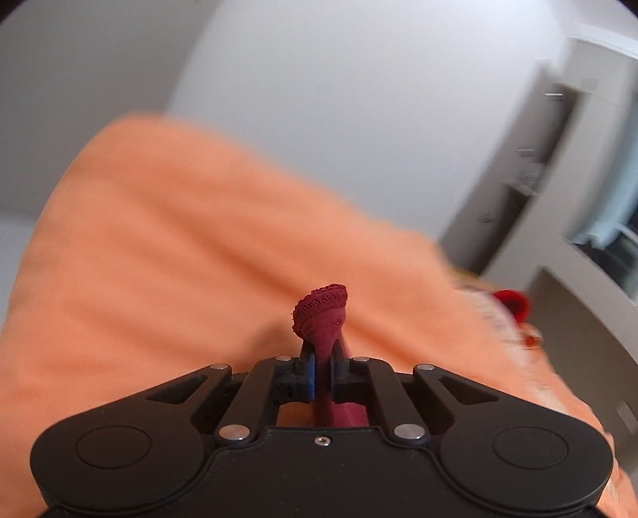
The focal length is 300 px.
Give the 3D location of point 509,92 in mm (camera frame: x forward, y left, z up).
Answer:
(1224, -1072, 1048)

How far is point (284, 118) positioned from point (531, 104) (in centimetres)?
155.3

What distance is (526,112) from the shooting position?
4.378 feet

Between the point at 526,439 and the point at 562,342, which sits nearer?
the point at 526,439

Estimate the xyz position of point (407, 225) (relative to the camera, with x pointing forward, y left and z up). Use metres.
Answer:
(1.604, -0.467, 0.273)

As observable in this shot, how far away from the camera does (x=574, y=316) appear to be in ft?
4.83

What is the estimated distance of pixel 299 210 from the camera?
0.34 meters

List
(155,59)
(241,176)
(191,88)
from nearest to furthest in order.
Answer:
(241,176)
(155,59)
(191,88)

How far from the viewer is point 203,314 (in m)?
0.21

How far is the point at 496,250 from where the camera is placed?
6.554 feet

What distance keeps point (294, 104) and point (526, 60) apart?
1459mm

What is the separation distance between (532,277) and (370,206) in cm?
102.8

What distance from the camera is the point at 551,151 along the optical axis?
1570mm

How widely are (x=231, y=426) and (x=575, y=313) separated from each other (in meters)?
2.23

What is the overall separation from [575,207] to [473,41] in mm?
1051

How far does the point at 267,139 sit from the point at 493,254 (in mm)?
1829

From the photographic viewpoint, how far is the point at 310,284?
0.28 metres

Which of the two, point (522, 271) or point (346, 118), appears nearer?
point (346, 118)

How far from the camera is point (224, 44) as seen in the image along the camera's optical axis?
781 millimetres

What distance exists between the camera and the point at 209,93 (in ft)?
2.91

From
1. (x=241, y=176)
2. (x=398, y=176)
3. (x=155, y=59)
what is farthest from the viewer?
(x=398, y=176)

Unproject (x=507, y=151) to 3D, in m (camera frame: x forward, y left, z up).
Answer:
(1.477, -1.136, 0.765)

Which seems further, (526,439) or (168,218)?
(168,218)
